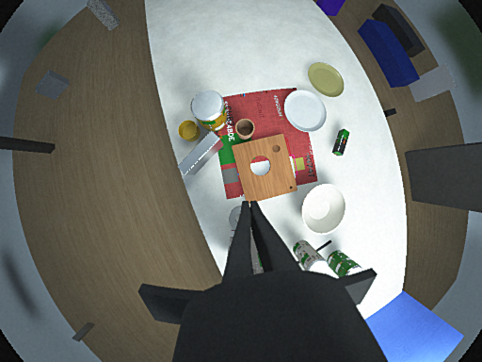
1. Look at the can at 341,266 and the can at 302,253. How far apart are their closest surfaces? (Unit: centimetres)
8.0
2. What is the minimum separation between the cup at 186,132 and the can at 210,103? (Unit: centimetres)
1.0
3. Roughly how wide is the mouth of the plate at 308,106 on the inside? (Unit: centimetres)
12.7
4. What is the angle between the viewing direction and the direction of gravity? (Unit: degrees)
2
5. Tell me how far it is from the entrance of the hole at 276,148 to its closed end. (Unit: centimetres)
0.9
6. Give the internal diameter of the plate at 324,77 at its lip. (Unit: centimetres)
12.8
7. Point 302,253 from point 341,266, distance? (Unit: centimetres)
13.3
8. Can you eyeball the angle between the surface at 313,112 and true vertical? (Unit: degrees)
90
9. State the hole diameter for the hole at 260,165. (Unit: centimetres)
5.3
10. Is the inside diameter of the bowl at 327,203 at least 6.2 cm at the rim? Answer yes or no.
yes
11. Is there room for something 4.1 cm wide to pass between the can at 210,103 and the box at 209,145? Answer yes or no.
no
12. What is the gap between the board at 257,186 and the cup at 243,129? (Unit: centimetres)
0.8
